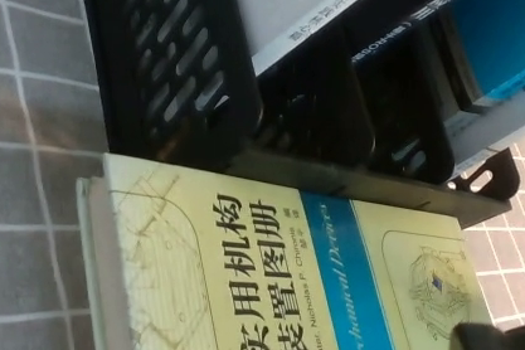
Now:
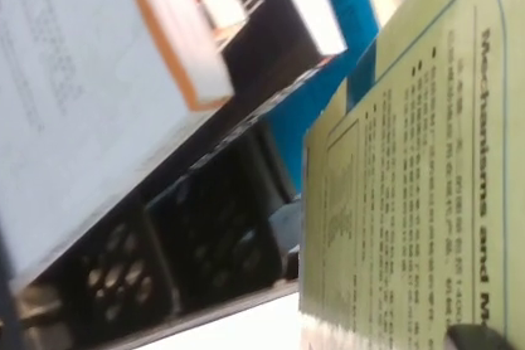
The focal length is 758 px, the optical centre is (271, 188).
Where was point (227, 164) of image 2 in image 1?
[400, 68]
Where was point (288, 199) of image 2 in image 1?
[467, 103]
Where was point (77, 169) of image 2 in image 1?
out of view
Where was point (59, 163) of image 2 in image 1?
out of view
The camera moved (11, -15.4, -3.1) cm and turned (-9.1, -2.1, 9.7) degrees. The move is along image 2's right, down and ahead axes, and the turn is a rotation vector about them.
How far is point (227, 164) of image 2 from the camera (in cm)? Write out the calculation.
Match in image 1: (400, 68)
Lens distortion: small
Corrected for the turn = (400, 68) rotated by (9.1, 2.1, -9.7) degrees = (401, -84)
Shift in y = -84 − 164 = -248 px
Pixels from centre = -84 − 188 = -272 px
Depth = (focal length × move down − pixels from centre × move ahead) / shift = (758 × (-15.4) − (-272) × (-3.1)) / (-248) = (-11673.2 − 843.2) / (-248) = -12516.4 / (-248) = 50.5 cm
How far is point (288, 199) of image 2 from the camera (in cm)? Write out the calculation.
Match in image 1: (467, 103)
Lens distortion: small
Corrected for the turn = (467, 103) rotated by (9.1, 2.1, -9.7) degrees = (476, -59)
Shift in y = -59 − 199 = -258 px
Pixels from centre = -59 − 188 = -247 px
Depth = (focal length × move down − pixels from centre × move ahead) / shift = (758 × (-15.4) − (-247) × (-3.1)) / (-258) = (-11673.2 − 765.7) / (-258) = -12438.9 / (-258) = 48.2 cm
